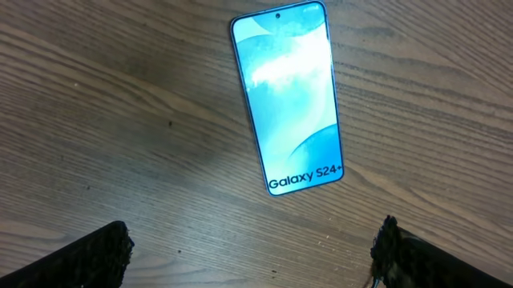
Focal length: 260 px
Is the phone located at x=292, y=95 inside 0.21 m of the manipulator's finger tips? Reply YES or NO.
YES.
